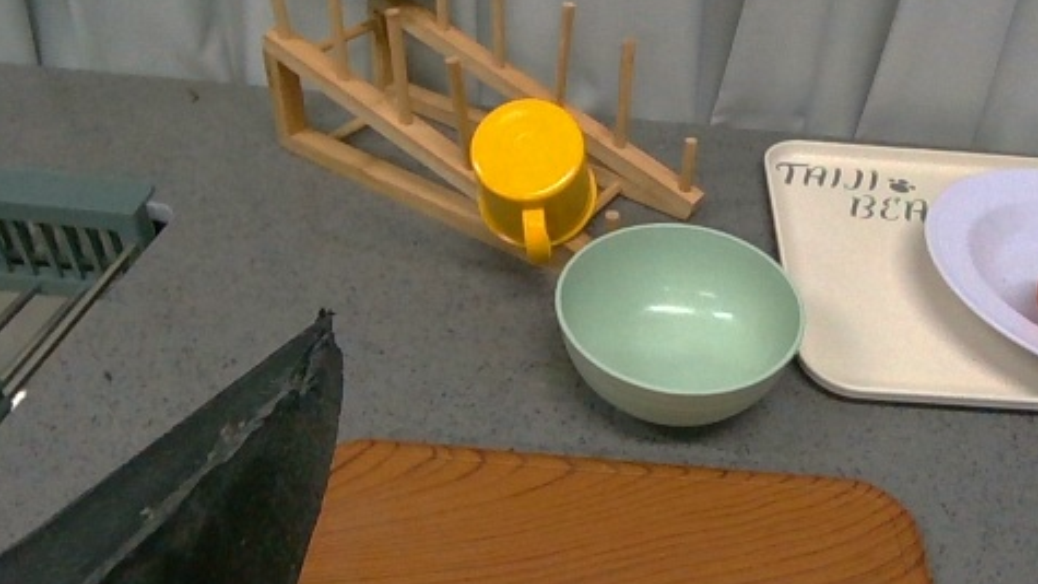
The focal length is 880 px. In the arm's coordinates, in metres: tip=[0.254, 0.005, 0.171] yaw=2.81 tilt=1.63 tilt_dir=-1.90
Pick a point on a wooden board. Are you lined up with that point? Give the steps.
Wooden board: pixel (475, 576)
Spot straight below the gripper: below the picture
Error right in the picture ≈ -0.066 m
Error up in the picture ≈ 0.186 m
Picture right, in the arm's axes = (cos(yaw), sin(yaw)) = (cos(2.81), sin(2.81)) = (-0.946, 0.326)
Picture up, in the arm's axes = (-sin(yaw), cos(yaw)) = (-0.326, -0.946)
Move = error right * picture right + error up * picture up = -0.066 * (-0.946, 0.326) + 0.186 * (-0.326, -0.946) = (0.002, -0.197) m
Target = tip + move = (0.254, 0.005) + (0.002, -0.197) = (0.256, -0.192) m
Length of the move = sqrt(0.002^2 + (-0.197)^2) = 0.197 m
Lined up (within 0.02 m)? 0.197 >= 0.02, so no
